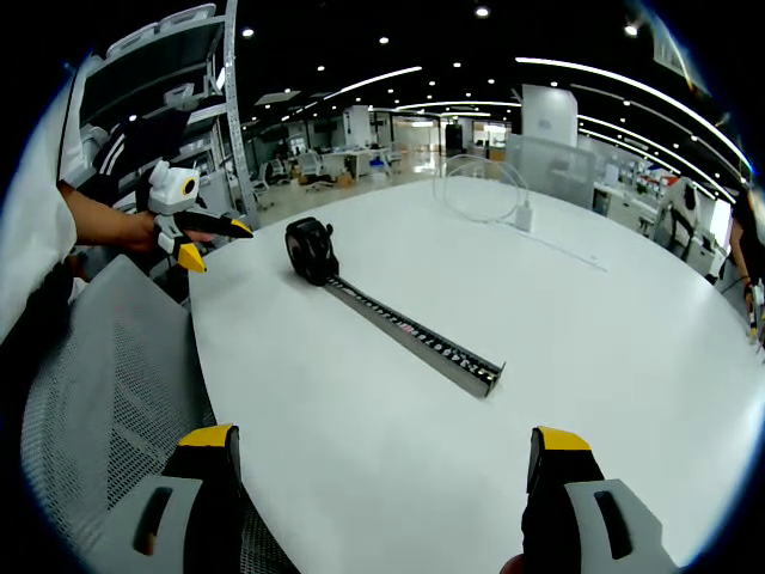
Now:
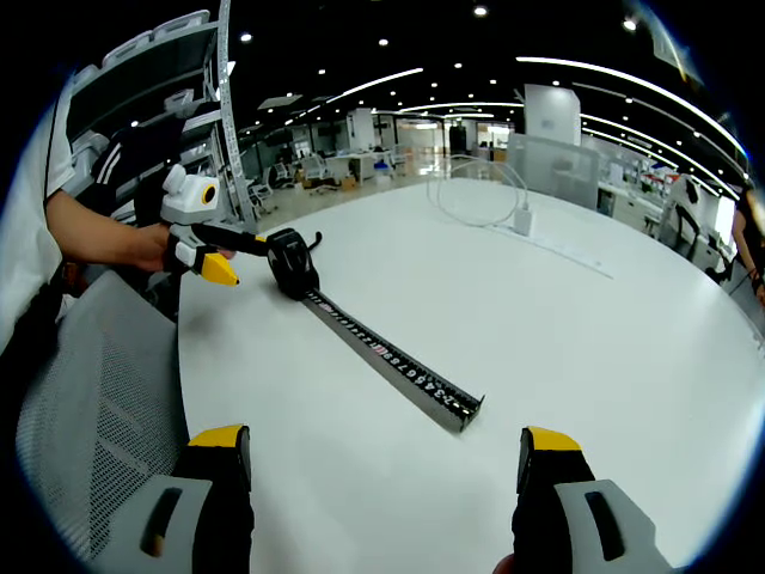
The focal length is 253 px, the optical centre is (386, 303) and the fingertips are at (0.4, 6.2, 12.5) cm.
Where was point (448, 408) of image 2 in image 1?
[474, 375]
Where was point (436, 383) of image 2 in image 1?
[461, 354]
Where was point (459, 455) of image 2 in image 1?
[479, 423]
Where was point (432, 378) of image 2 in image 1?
[457, 350]
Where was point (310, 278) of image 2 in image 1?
[330, 264]
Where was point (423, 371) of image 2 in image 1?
[448, 345]
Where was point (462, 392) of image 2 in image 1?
[485, 361]
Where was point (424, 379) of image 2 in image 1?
[450, 352]
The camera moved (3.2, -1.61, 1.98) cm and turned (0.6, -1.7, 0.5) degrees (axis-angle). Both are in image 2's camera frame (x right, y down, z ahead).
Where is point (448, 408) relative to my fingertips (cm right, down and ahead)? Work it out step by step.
In image 1: (474, 375)
Lens distortion: small
Without the rotation = (474, 375) rotated by (-0.6, 1.7, -0.5) degrees = (483, 378)
Disparity in x = 483 - 448 = 35 px
Pixels from centre = 483 - 386 = 97 px
Depth = (focal length * move right - pixels from centre * move ahead) / disparity = (253 * 3.2 - 97 * 1.98) / 35 = (809.6 - 192.06) / 35 = 617.54 / 35 = 17.6 cm
Right of the camera ≈ 4.7 cm
Down from the camera ≈ 7.9 cm
Offset = (right, down, depth) - fingertips = (4.7, 7.9, 17.6) - (0.4, 6.2, 12.5) = (4.3, 1.7, 5.1) cm
Would the fingertips close on that exact spot? no
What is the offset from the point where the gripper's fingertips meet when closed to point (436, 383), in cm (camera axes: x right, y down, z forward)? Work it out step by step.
In image 1: (461, 354)
Lens distortion: small
Without the rotation = (461, 354) rotated by (-0.6, 1.7, -0.5) degrees = (470, 357)
Disparity in x = 470 - 436 = 34 px
Pixels from centre = 470 - 386 = 84 px
Depth = (focal length * move right - pixels from centre * move ahead) / disparity = (253 * 3.2 - 84 * 1.98) / 34 = (809.6 - 166.32) / 34 = 643.28 / 34 = 18.9 cm
Right of the camera ≈ 3.9 cm
Down from the camera ≈ 6.2 cm
Offset = (right, down, depth) - fingertips = (3.9, 6.2, 18.9) - (0.4, 6.2, 12.5) = (3.5, 0.0, 6.4) cm
Would the fingertips close on that exact spot? no
